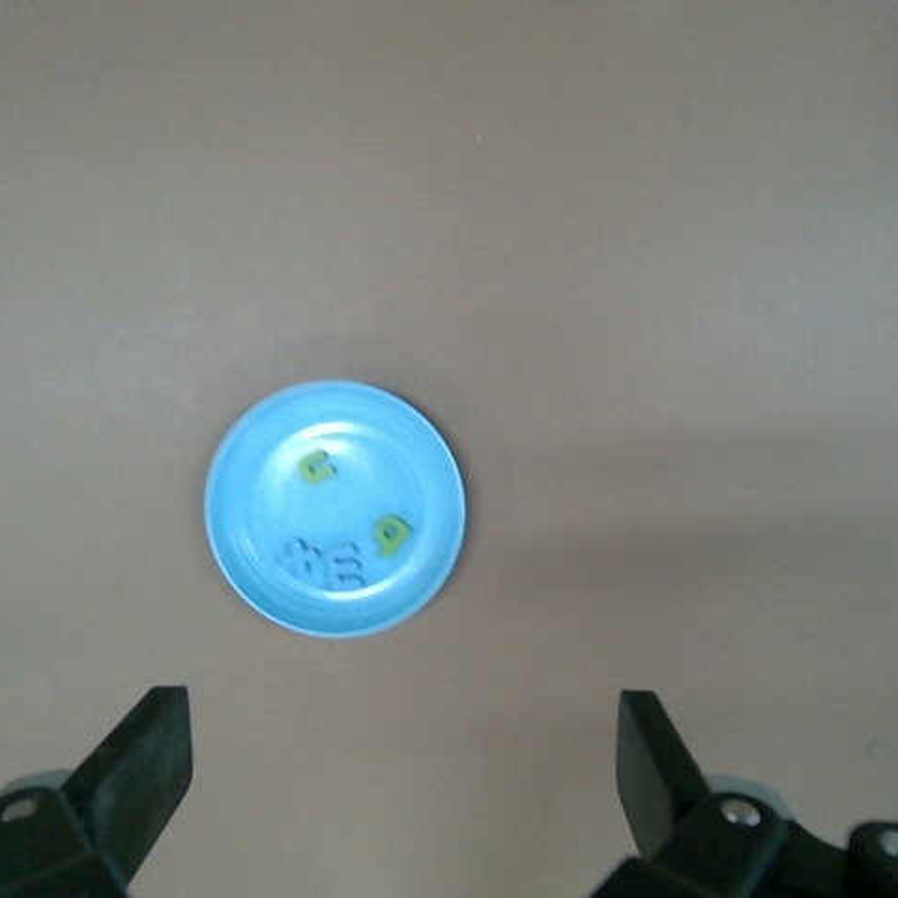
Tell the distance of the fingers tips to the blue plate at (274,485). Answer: Approx. 0.434m
